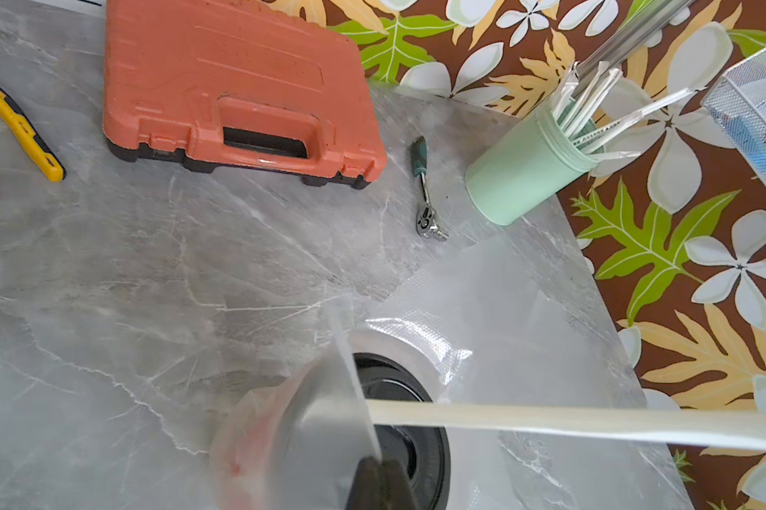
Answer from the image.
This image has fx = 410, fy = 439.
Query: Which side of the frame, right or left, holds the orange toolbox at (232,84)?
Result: left
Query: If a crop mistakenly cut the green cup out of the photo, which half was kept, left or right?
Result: left
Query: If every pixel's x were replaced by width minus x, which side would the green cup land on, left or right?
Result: left
